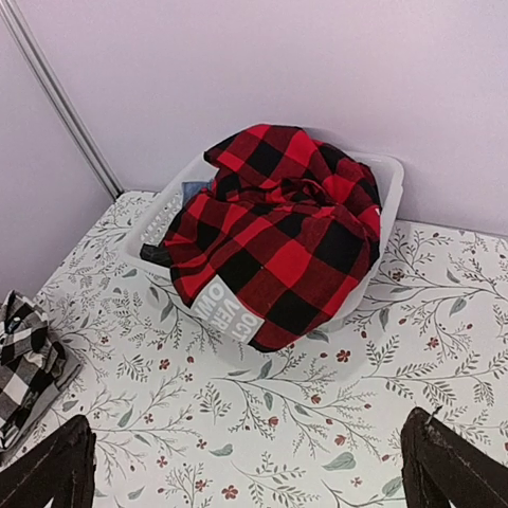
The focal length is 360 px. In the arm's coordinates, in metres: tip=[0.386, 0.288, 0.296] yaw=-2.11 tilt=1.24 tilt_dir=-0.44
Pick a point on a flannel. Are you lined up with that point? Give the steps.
Flannel: pixel (285, 227)
Spot straight below the gripper: (335, 503)
Error right in the picture ≈ 0.001 m
Error up in the picture ≈ 0.238 m
Picture right, in the arm's axes = (cos(yaw), sin(yaw)) = (cos(-2.11), sin(-2.11)) = (-0.513, -0.858)
Picture up, in the arm's axes = (-sin(yaw), cos(yaw)) = (0.858, -0.513)
Move = error right * picture right + error up * picture up = 0.001 * (-0.513, -0.858) + 0.238 * (0.858, -0.513) = (0.204, -0.123) m
Target = tip + move = (0.386, 0.288) + (0.204, -0.123) = (0.590, 0.165) m
Length of the move = sqrt(0.204^2 + (-0.123)^2) = 0.238 m
Lined up (within 0.02 m)? 0.238 >= 0.02, so no
